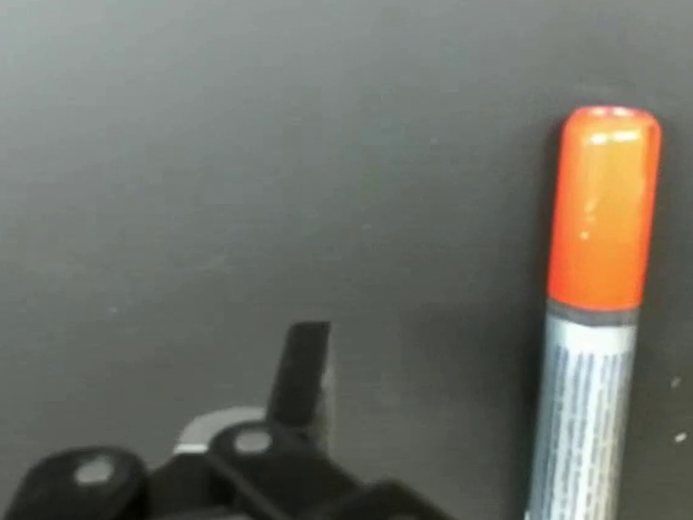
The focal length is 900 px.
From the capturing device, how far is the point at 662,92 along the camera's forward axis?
0.176m

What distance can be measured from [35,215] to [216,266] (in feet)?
0.128

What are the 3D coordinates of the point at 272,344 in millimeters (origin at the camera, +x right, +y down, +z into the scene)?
(-16, 19, 198)

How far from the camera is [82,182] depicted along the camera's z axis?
19.1cm

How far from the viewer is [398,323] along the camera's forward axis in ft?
0.639

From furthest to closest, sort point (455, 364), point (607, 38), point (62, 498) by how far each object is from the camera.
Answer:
point (455, 364), point (607, 38), point (62, 498)

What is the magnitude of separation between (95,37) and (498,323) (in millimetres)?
101

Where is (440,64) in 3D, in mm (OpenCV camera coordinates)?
(19, -39, 178)

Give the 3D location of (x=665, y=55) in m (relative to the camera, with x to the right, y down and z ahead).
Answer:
(0.063, -0.040, 0.174)

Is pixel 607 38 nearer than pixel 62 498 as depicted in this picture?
No

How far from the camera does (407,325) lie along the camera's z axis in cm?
19.5

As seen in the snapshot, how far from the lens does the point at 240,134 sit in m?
0.186

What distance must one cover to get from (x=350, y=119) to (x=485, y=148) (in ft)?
0.092

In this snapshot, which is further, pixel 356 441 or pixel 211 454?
pixel 356 441

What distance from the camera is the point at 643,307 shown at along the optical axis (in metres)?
0.189

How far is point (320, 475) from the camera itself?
0.109m

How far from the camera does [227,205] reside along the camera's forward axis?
0.623ft

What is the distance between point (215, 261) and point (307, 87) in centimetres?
4.2

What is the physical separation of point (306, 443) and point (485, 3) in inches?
3.77

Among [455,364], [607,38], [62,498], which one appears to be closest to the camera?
[62,498]

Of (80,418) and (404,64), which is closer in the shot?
(404,64)

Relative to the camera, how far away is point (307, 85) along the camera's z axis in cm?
18.1
